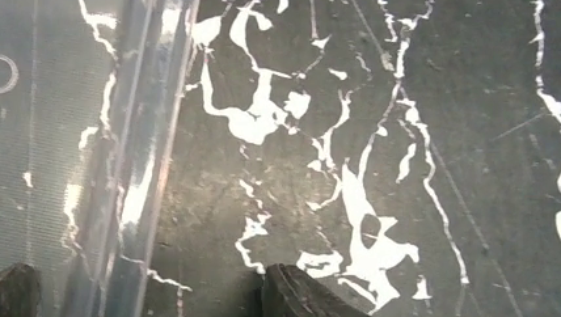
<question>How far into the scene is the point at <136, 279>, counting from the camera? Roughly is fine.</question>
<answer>15cm.</answer>
